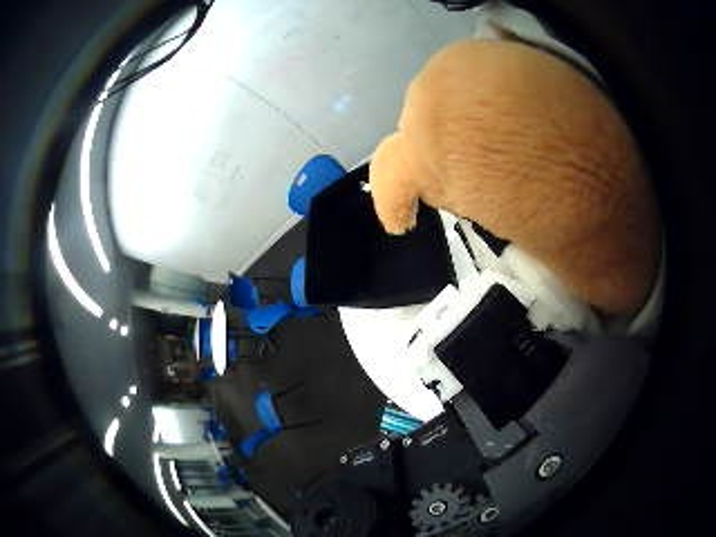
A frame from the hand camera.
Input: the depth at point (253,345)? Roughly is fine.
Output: 95 in.
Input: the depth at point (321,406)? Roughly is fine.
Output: 56 in.
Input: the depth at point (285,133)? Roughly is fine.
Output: 50 in.
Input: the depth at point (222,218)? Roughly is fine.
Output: 78 in.
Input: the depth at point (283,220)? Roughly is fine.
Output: 93 in.
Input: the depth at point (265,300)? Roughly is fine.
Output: 96 in.
